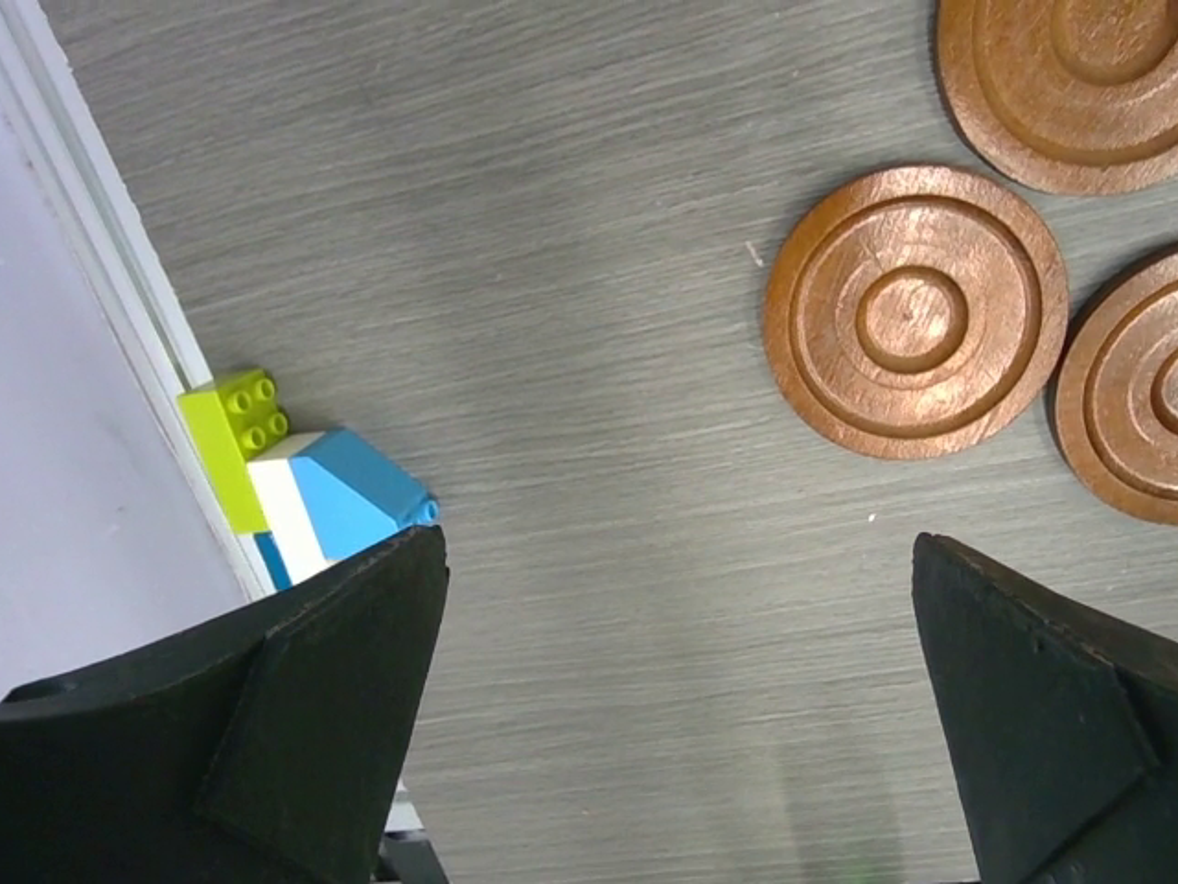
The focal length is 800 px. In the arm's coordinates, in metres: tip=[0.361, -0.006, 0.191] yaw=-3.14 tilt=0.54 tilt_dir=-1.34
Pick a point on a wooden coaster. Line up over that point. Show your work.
Wooden coaster: at (921, 284)
Going straight down, the gripper lands at: (741, 341)
Error right in the image ≈ 0.065 m
Error up in the image ≈ 0.025 m
Image right, in the arm's axes = (cos(yaw), sin(yaw)) = (cos(-3.14), sin(-3.14)) = (-1.000, -0.002)
Image up, in the arm's axes = (-sin(yaw), cos(yaw)) = (0.002, -1.000)
Move = error right * image right + error up * image up = 0.065 * (-1.000, -0.002) + 0.025 * (0.002, -1.000) = (-0.065, -0.025) m
Goal = tip + move = (0.361, -0.006) + (-0.065, -0.025) = (0.296, -0.031) m
Distance to move = sqrt((-0.065)^2 + (-0.025)^2) = 0.070 m
Already lined up (within 0.02 m)? 0.070 >= 0.02, so no
